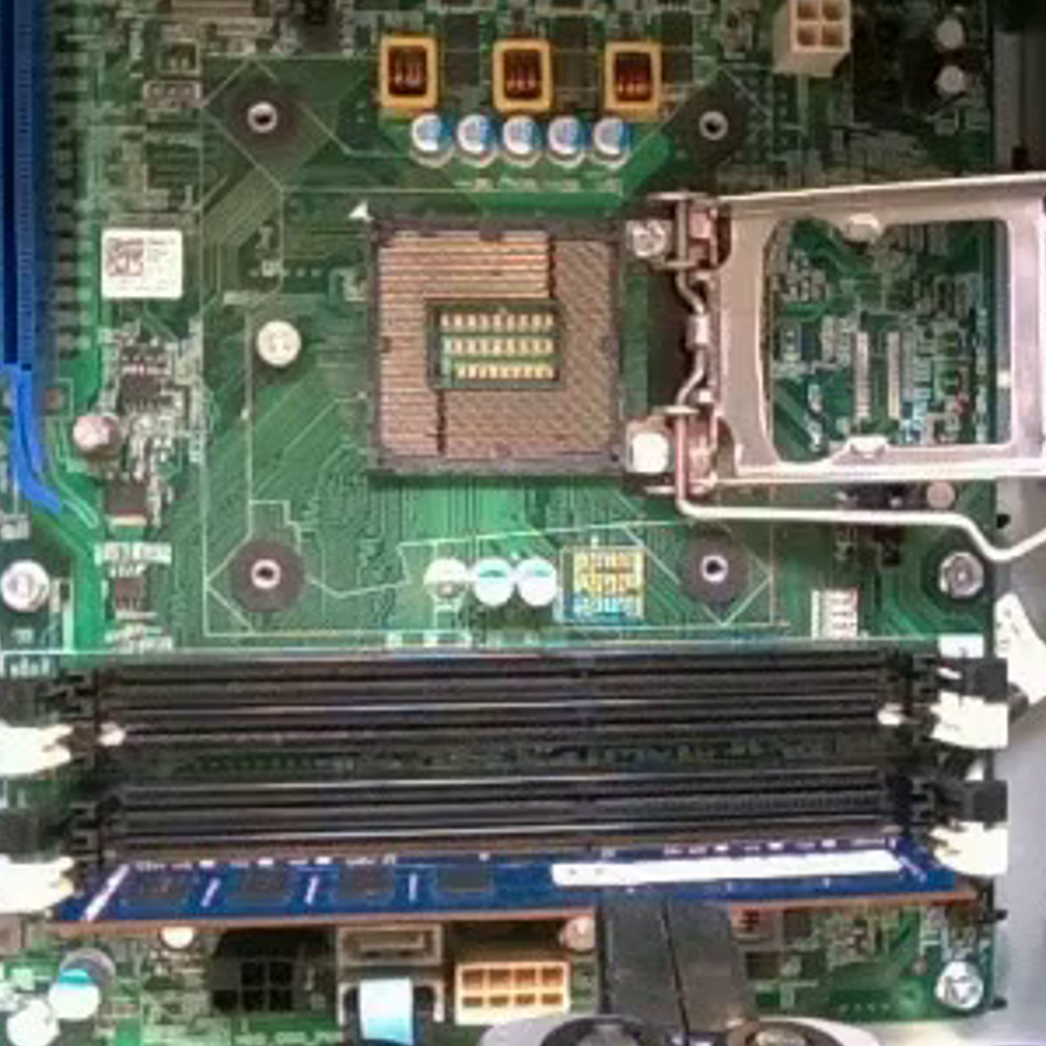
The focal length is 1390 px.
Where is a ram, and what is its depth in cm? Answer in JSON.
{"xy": [498, 879], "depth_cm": 21.1}
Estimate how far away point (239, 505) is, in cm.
22.7
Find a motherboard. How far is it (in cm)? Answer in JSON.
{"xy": [253, 397], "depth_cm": 22.7}
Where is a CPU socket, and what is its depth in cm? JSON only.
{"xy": [498, 344], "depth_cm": 22.9}
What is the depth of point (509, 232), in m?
0.228
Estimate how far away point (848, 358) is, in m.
0.236
